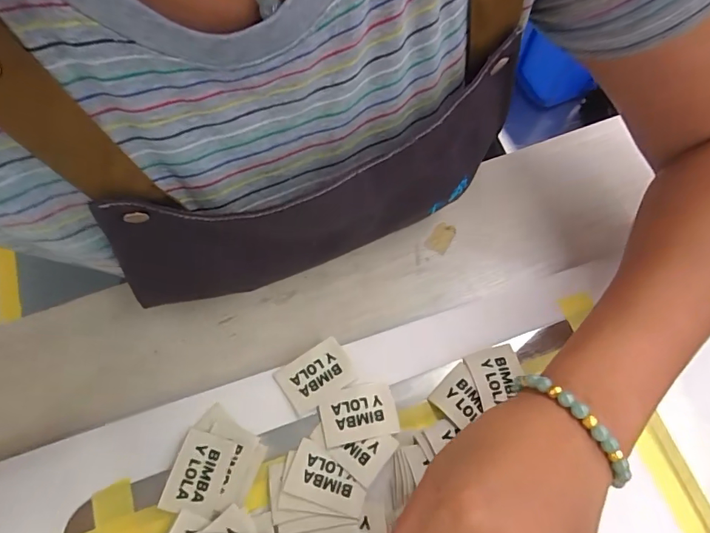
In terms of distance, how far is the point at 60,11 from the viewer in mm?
178

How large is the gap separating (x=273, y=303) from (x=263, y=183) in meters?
0.121

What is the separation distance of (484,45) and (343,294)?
0.634ft

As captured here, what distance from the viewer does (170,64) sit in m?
0.201

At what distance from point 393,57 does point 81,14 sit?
0.135m

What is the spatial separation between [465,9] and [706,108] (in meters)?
0.140

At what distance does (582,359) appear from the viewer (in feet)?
0.761

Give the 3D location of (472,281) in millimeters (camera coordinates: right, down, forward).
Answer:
(90, 11, 350)

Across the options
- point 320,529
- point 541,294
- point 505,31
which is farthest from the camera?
point 541,294

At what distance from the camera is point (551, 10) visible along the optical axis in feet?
0.825

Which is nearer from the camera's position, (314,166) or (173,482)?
(314,166)

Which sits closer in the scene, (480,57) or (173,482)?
(480,57)

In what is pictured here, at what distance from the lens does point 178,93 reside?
0.212m

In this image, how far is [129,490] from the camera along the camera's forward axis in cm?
29.0

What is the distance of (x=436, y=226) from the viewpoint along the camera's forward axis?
1.214ft

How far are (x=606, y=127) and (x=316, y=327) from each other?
29.6 cm

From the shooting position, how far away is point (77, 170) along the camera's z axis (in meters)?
0.210

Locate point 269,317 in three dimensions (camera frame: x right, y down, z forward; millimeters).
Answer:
(-64, 38, 345)

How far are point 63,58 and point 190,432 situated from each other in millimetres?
221

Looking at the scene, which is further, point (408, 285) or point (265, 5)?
point (408, 285)

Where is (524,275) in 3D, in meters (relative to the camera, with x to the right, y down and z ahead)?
(0.130, 0.007, 0.350)

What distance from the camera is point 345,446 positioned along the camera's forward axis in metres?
0.288

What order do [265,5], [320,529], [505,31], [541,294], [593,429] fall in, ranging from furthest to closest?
1. [541,294]
2. [320,529]
3. [505,31]
4. [593,429]
5. [265,5]
